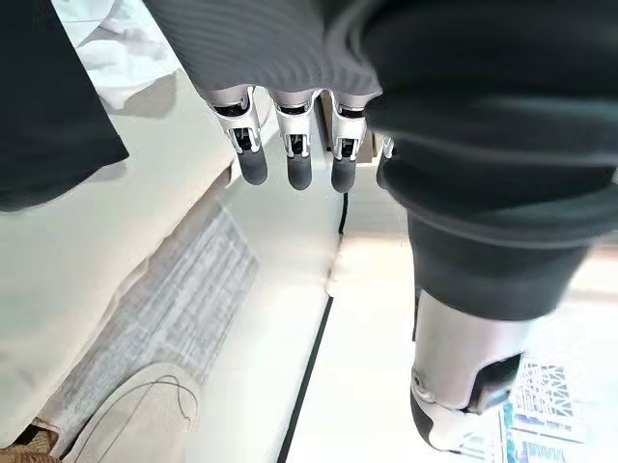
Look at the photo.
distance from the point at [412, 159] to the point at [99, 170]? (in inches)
12.0 inches
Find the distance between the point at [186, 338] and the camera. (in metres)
0.969 metres
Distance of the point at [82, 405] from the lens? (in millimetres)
680 millimetres
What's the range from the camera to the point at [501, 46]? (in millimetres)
51 millimetres
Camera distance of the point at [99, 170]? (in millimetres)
276 millimetres
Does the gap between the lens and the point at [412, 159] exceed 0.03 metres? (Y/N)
Y
